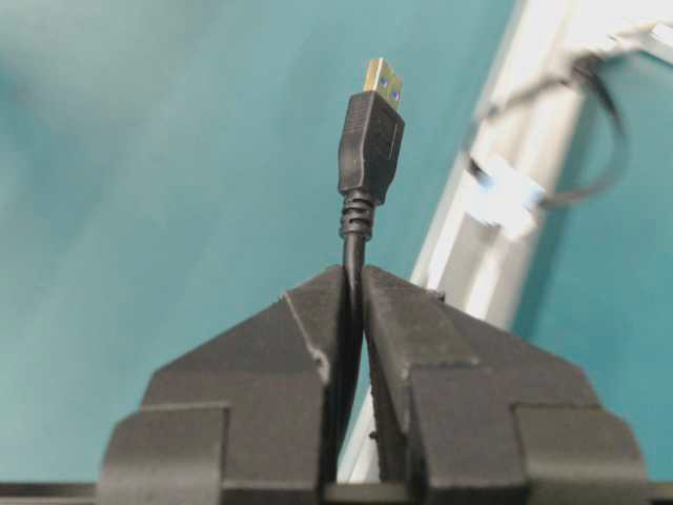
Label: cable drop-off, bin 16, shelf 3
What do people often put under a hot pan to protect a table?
A trivet

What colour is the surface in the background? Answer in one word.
Teal

Depth to point (208,249), please.
Roughly 237 mm

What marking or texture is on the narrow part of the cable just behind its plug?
Ridged rings

At what distance from the camera does point (542,259) appear?
Roughly 260 mm

Estimate the camera's range to point (110,168).
Roughly 240 mm

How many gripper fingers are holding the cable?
Two fingers

Give me the depth of the silver bar at (495,247).
Roughly 230 mm

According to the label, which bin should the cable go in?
The cable should go in bin 16.

